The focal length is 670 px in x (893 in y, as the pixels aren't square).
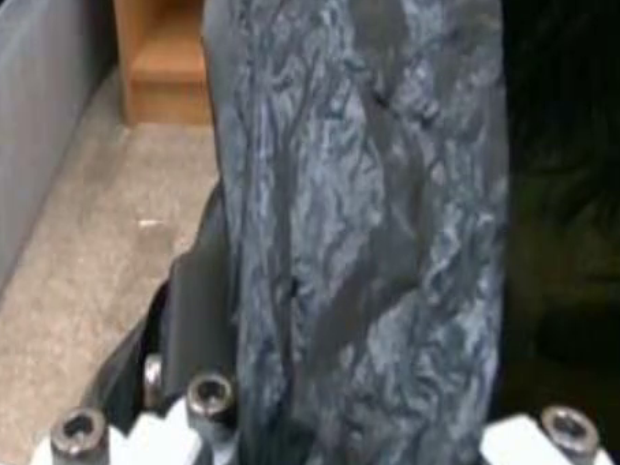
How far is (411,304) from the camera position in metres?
0.09

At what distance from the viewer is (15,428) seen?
0.57m

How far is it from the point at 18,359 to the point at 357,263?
0.63m

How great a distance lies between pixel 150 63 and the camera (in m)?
0.95

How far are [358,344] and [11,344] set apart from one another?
642 millimetres

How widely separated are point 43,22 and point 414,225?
0.80 m

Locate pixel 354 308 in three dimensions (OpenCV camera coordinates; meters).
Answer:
(0.006, 0.008, 0.091)

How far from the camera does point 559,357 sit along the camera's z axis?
218 mm

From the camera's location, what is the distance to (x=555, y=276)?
212mm

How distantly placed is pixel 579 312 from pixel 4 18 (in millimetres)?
715

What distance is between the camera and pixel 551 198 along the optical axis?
0.20 m

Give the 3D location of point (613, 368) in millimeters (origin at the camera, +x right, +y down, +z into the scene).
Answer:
(92, 32, 220)

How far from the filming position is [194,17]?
1.06m

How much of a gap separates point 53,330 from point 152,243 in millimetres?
148

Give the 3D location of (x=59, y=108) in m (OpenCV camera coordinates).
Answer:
(-0.331, -0.124, 0.848)

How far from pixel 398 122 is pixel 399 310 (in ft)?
0.07

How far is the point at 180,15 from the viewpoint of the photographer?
3.499ft

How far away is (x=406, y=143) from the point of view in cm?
9.6
